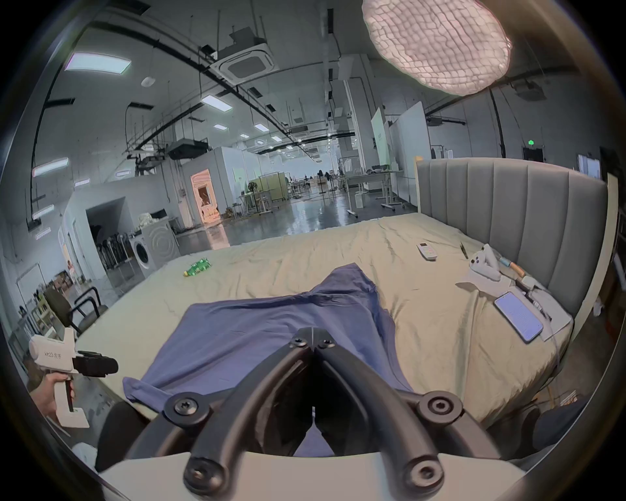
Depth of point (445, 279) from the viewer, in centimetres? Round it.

The depth is 47 cm.

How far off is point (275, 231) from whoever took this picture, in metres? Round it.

It's 3.51 m away.

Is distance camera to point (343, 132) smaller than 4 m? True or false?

False.

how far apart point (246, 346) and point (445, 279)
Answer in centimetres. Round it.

~59 cm

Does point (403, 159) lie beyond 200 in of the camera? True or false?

False.

